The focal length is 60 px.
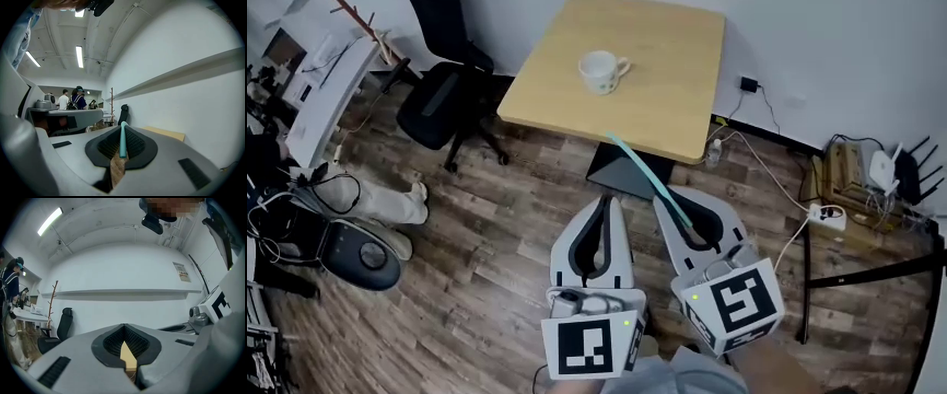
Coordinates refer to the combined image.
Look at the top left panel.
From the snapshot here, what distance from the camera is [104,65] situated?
2628 mm

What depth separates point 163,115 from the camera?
726 mm

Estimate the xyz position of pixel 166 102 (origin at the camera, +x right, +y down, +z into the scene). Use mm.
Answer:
(617, 73, 708)

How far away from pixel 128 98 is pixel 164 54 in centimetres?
125.6

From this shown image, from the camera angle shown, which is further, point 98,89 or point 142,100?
point 98,89

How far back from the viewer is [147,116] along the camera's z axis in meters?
0.973

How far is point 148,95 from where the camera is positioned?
1000mm

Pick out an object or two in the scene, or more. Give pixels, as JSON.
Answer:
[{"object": "straw", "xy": [122, 140]}]

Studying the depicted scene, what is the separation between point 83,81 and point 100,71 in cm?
123.9

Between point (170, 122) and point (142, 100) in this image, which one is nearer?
point (170, 122)

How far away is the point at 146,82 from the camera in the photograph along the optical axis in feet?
2.962

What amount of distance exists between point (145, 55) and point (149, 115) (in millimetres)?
1075

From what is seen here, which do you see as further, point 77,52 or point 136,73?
point 77,52

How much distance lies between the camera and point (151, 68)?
765mm

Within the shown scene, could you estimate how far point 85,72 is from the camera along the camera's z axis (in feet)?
10.605

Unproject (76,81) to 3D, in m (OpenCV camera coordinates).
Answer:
(-2.913, -0.980, 3.009)

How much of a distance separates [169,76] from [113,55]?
2212 mm

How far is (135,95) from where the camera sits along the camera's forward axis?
1.308 meters
